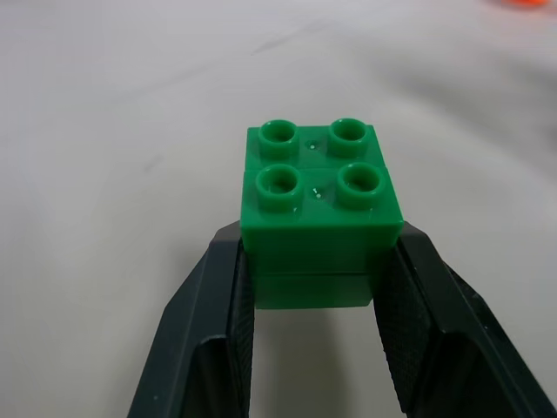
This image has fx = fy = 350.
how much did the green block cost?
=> can't tell from the photo
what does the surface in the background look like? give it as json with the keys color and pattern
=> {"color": "whitish grey", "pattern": "mostly plain"}
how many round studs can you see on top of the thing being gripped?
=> there are four studs on top.
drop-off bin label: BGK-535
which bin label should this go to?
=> BGK-535
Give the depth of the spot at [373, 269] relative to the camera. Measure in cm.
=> 8.0 centimeters
